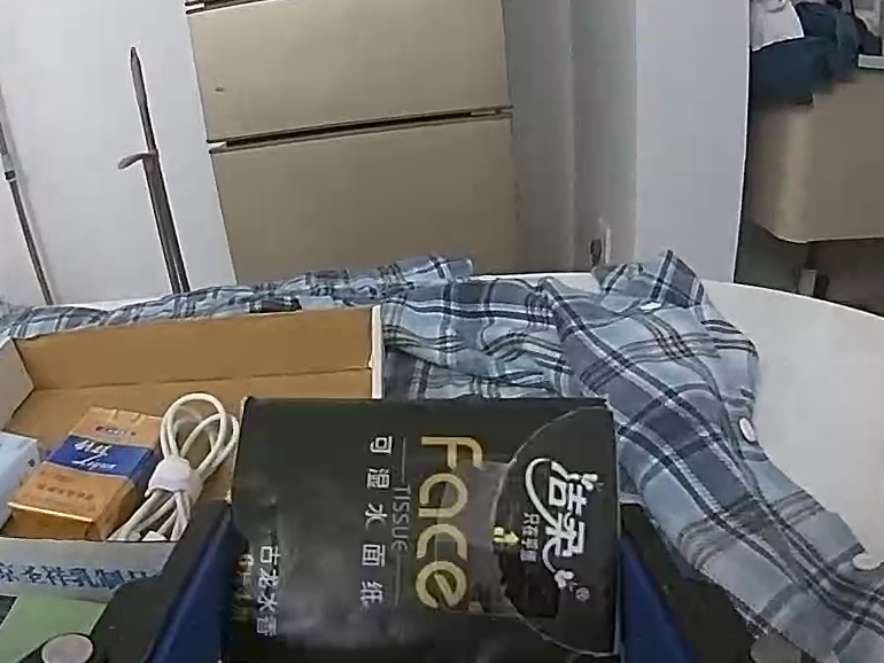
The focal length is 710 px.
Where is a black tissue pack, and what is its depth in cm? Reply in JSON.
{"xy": [428, 537], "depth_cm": 10.5}
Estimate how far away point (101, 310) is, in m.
0.52
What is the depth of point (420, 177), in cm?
120.2
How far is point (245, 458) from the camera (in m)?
0.12
